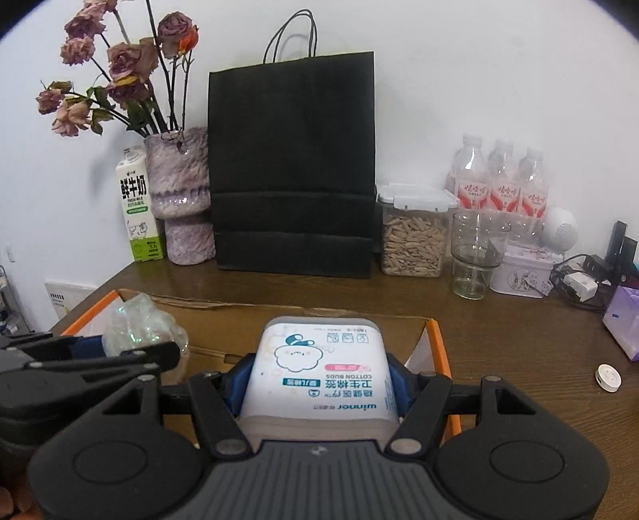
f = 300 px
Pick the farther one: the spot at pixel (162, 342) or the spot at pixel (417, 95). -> the spot at pixel (417, 95)
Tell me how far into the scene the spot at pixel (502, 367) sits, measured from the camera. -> 10.7 inches
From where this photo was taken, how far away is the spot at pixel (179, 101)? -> 15.7 inches
